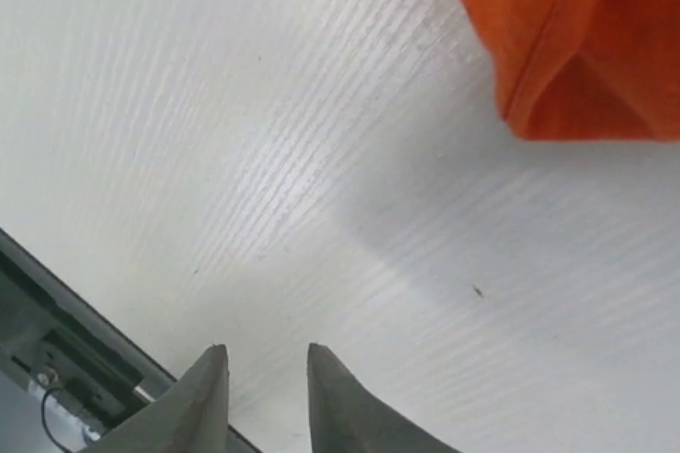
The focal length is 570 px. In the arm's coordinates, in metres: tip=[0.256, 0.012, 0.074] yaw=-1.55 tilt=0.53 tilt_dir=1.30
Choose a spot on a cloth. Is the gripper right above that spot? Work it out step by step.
Cloth: pixel (608, 28)
Where the gripper would land: (354, 230)
Offset right in the image ~ 0.052 m
Offset up in the image ~ 0.079 m
Image right, in the arm's axes = (cos(yaw), sin(yaw)) = (cos(-1.55), sin(-1.55)) = (0.021, -1.000)
Image up, in the arm's axes = (-sin(yaw), cos(yaw)) = (1.000, 0.021)
Move = offset right * image right + offset up * image up = 0.052 * (0.021, -1.000) + 0.079 * (1.000, 0.021) = (0.080, -0.050) m
New position = tip + move = (0.256, 0.012) + (0.080, -0.050) = (0.336, -0.038) m
Length of the move = sqrt(0.080**2 + (-0.050)**2) = 0.094 m
Lined up (within 0.02 m)? 0.094 >= 0.02, so no
